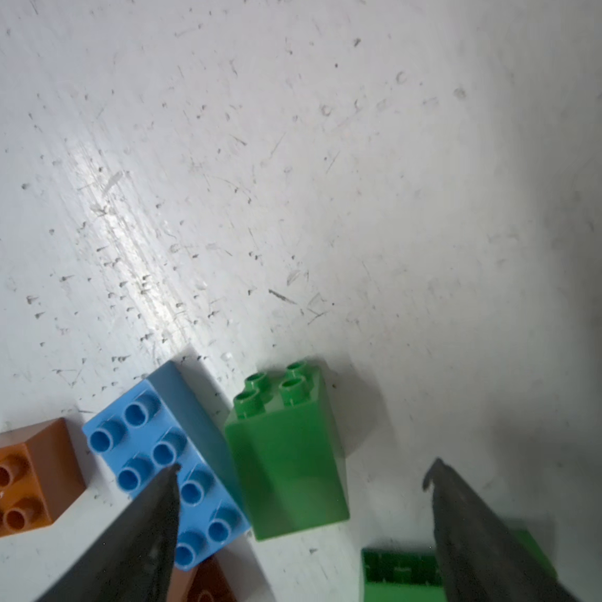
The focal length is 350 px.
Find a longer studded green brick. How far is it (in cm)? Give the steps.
Pixel: (279, 426)
Edge pixels: (235, 462), (337, 437)
Apparent span = √((337 - 235)² + (462 - 437)²) = 105 px
Actual span ≈ 3.4 cm
Depth = focal length × actual span / apparent span = 350 × 3.4 / 105 = 11.3 cm
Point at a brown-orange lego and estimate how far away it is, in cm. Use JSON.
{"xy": [17, 480], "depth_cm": 12.9}
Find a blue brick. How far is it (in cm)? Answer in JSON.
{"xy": [153, 430], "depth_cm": 12.8}
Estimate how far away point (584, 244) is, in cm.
13.0
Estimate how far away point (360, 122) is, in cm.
13.0
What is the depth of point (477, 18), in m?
0.12
